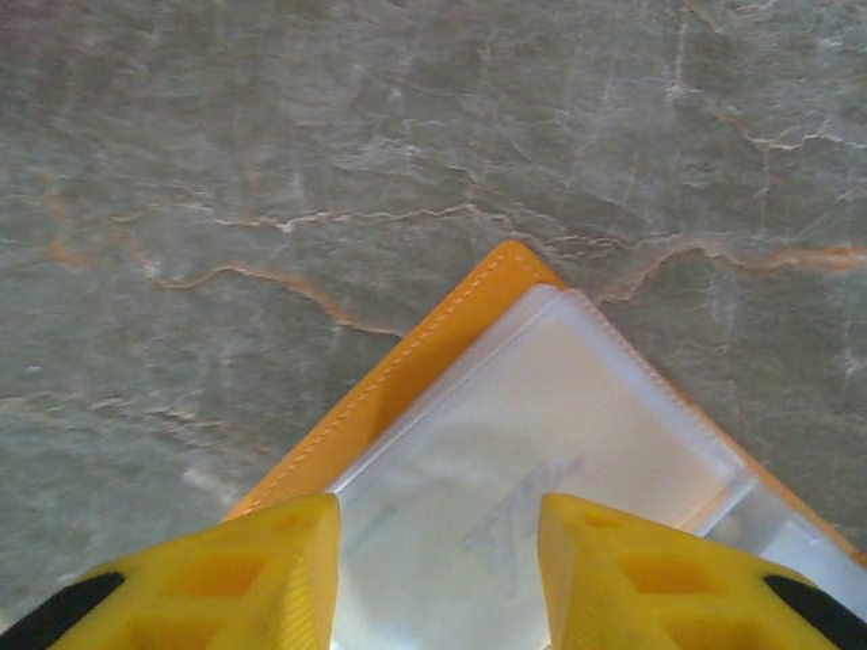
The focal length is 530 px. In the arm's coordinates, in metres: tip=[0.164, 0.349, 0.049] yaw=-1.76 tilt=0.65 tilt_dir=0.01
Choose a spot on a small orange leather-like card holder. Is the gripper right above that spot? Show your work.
Small orange leather-like card holder: at (407, 373)
Where the gripper would land: (458, 497)
Offset right in the image ~ -0.013 m
Offset up in the image ~ 0.028 m
Image right, in the arm's axes = (cos(yaw), sin(yaw)) = (cos(-1.76), sin(-1.76)) = (-0.188, -0.982)
Image up, in the arm's axes = (-sin(yaw), cos(yaw)) = (0.982, -0.188)
Move = offset right * image right + offset up * image up = -0.013 * (-0.188, -0.982) + 0.028 * (0.982, -0.188) = (0.030, 0.008) m
Goal = tip + move = (0.164, 0.349) + (0.030, 0.008) = (0.194, 0.357) m
Length of the move = sqrt(0.030**2 + 0.008**2) = 0.031 m
Lined up (within 0.02 m)? 0.031 >= 0.02, so no
